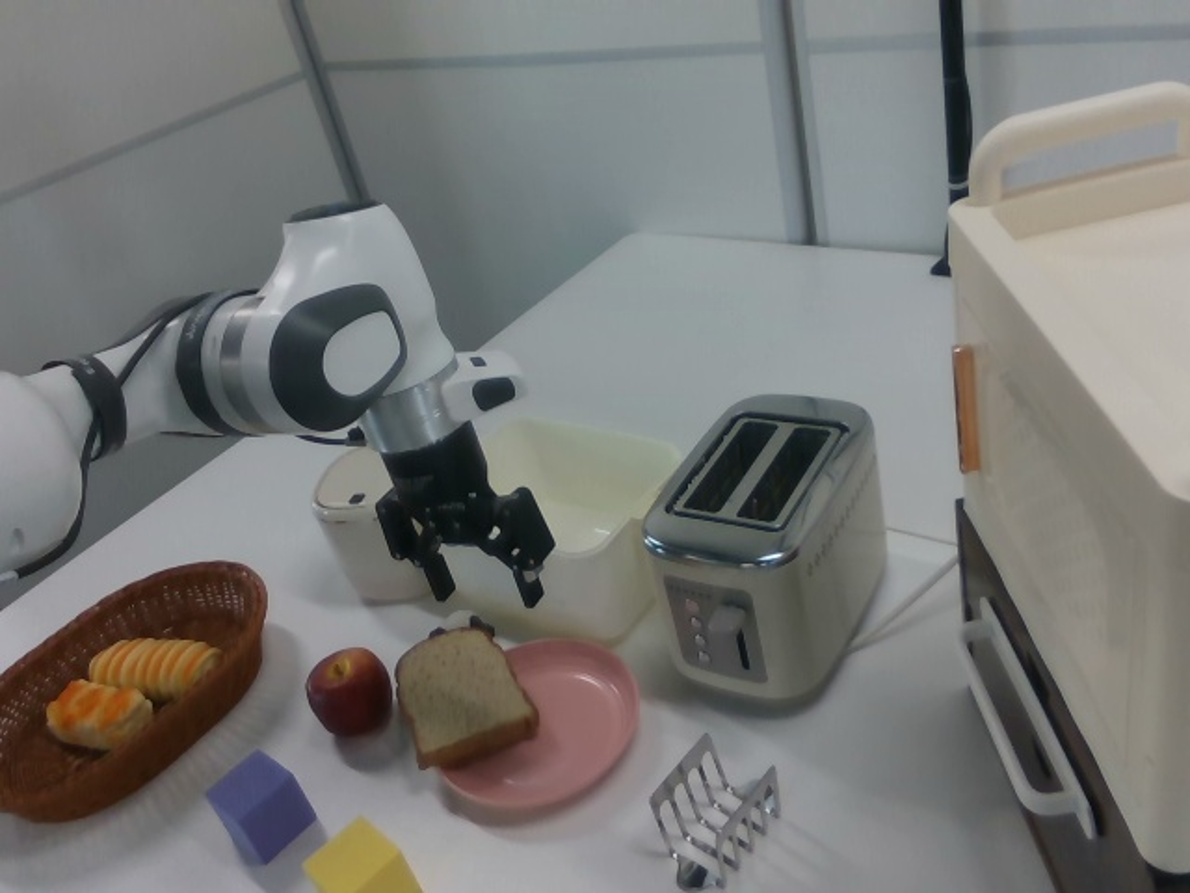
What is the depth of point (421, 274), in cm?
81.5
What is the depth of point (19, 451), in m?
0.55
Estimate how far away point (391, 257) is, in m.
0.78
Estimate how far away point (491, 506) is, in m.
0.88
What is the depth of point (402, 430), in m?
0.83
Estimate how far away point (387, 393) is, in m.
0.81
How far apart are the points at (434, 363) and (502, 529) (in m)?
0.16
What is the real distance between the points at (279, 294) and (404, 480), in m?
0.19
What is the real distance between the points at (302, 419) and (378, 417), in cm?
10.1
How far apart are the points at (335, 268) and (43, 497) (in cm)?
26.2
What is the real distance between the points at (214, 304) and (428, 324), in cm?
14.7
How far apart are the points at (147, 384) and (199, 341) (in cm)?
4.7
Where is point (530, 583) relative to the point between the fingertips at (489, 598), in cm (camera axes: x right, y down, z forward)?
3.7, -1.8, -4.3
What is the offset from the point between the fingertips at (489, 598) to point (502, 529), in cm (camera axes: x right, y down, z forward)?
1.4, -6.1, -3.7
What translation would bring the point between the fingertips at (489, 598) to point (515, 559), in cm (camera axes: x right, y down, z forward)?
2.6, -3.8, -5.7
